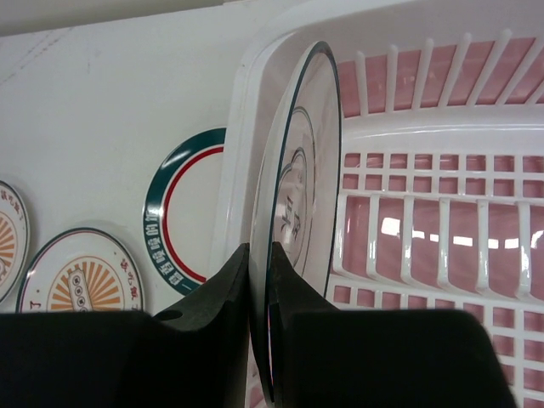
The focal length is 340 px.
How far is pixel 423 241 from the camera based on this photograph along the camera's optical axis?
27.0cm

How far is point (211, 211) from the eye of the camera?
1.136 ft

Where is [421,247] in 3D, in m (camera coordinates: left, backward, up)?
(-0.119, -0.269, -0.033)

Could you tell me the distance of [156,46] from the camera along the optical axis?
0.415 metres

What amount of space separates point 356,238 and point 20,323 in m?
0.268

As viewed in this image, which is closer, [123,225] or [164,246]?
[164,246]

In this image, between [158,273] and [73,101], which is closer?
[158,273]

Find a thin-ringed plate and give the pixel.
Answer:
(293, 170)

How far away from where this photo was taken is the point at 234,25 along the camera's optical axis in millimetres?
386

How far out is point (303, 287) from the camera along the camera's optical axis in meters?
0.092

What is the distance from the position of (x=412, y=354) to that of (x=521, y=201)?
0.945 feet

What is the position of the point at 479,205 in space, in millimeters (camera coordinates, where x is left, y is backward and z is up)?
(-164, -264, 1)

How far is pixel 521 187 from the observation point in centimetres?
25.9

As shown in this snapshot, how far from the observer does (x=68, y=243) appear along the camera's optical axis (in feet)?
1.275

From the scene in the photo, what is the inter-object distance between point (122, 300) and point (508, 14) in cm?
39.7

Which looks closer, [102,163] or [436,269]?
[436,269]

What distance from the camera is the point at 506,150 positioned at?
0.265 metres

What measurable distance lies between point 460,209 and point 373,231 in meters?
0.070
